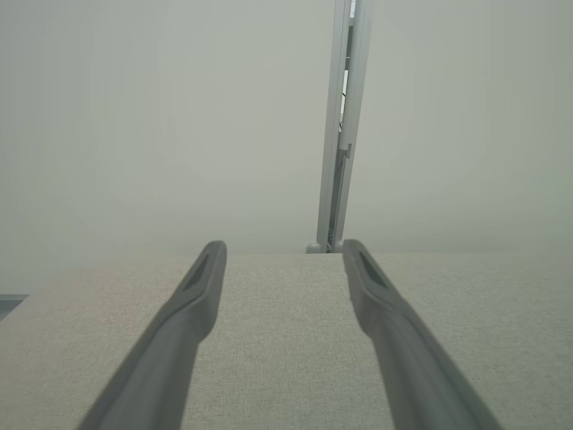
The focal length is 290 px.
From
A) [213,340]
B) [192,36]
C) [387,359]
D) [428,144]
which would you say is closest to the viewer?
[387,359]

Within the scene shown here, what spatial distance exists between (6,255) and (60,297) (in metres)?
0.625

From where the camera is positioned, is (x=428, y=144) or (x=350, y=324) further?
(x=428, y=144)

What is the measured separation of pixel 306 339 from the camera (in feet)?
1.011

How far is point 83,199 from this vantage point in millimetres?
735

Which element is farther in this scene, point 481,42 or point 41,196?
point 41,196

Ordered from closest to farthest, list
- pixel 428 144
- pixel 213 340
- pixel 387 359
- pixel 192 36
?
pixel 387 359, pixel 213 340, pixel 192 36, pixel 428 144

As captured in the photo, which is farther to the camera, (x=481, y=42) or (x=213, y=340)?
(x=481, y=42)

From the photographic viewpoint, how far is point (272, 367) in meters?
0.276

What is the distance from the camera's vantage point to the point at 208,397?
249 mm

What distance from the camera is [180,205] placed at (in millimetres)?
747

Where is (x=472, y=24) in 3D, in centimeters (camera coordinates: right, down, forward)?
(38.9, -40.0, 60.2)

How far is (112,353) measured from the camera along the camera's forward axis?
0.293 meters

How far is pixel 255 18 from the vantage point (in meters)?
0.591

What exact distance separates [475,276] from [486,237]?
0.476 m

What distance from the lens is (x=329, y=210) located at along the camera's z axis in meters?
0.772

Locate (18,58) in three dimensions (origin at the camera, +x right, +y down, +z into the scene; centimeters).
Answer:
(-55.9, -32.8, 59.8)

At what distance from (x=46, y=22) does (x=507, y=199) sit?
114.5 centimetres

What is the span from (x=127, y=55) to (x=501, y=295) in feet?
2.605

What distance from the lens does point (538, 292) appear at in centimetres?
39.4

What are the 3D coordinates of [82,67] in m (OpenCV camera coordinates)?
(-0.428, -0.310, 0.612)

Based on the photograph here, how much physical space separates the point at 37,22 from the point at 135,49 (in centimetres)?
19.7

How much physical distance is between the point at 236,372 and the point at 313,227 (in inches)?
21.35
